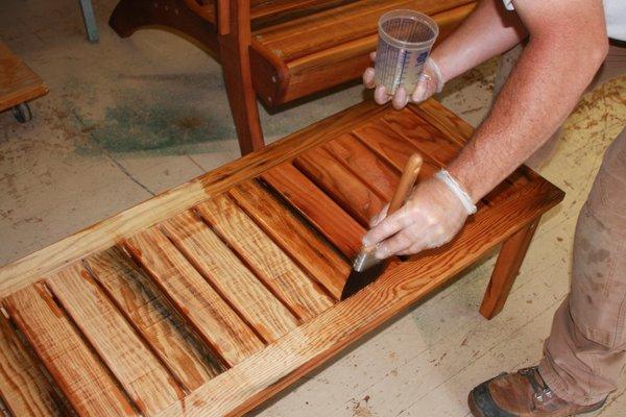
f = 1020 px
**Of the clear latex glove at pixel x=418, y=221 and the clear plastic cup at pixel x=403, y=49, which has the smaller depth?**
clear latex glove

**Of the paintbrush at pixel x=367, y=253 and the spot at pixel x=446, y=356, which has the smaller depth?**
paintbrush at pixel x=367, y=253

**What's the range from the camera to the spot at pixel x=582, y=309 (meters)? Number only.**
1.32

